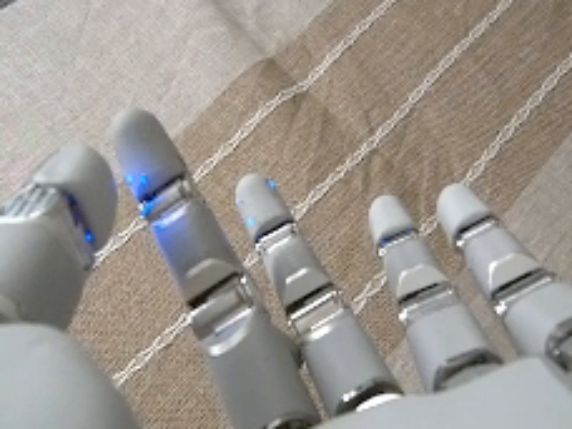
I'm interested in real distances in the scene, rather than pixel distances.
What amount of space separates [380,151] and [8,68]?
44.0 centimetres

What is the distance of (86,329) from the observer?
1.777 ft

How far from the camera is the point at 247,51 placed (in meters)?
0.681

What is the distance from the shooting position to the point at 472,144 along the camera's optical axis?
0.638m

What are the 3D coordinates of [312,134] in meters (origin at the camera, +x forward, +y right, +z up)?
(0.633, 0.031, 0.081)

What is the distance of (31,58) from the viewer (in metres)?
0.682

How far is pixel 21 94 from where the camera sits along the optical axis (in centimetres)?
66.0

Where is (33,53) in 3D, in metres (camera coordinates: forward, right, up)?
(0.686, -0.297, 0.172)

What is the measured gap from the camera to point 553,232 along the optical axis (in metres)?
0.591

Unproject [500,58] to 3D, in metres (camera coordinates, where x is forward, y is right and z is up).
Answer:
(0.687, 0.264, 0.172)

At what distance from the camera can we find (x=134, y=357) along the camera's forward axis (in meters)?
0.530

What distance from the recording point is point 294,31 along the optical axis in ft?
2.309

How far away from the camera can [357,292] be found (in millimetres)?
553
